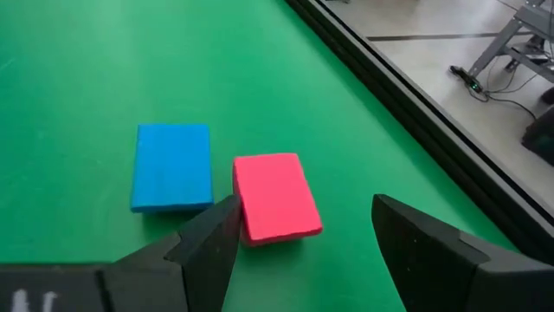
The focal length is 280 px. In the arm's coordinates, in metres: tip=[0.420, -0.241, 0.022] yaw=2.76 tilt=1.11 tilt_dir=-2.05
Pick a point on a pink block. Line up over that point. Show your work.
Pink block: pixel (275, 197)
Spot straight below the gripper: (305, 206)
Gap right in the picture ≈ -0.011 m
Gap up in the picture ≈ 0.003 m
Picture right, in the arm's axes = (cos(yaw), sin(yaw)) = (cos(2.76), sin(2.76)) = (-0.928, 0.372)
Picture up, in the arm's axes = (-sin(yaw), cos(yaw)) = (-0.372, -0.928)
Move = gap right × picture right + gap up × picture up = -0.011 × (-0.928, 0.372) + 0.003 × (-0.372, -0.928) = (0.009, -0.007) m
Target = tip + move = (0.420, -0.241) + (0.009, -0.007) = (0.429, -0.248) m
Length of the move = √(0.009² + (-0.007)²) = 0.011 m
Already lined up (within 0.02 m)? 0.011 < 0.02, so yes
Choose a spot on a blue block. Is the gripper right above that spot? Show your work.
Blue block: pixel (171, 167)
Spot straight below the gripper: (305, 206)
Gap right in the picture ≈ -0.054 m
Gap up in the picture ≈ 0.013 m
Picture right, in the arm's axes = (cos(yaw), sin(yaw)) = (cos(2.76), sin(2.76)) = (-0.928, 0.372)
Picture up, in the arm's axes = (-sin(yaw), cos(yaw)) = (-0.372, -0.928)
Move = gap right × picture right + gap up × picture up = -0.054 × (-0.928, 0.372) + 0.013 × (-0.372, -0.928) = (0.045, -0.032) m
Target = tip + move = (0.420, -0.241) + (0.045, -0.032) = (0.465, -0.273) m
Length of the move = √(0.045² + (-0.032)²) = 0.055 m
Lined up (within 0.02 m)? 0.055 ≥ 0.02, so no
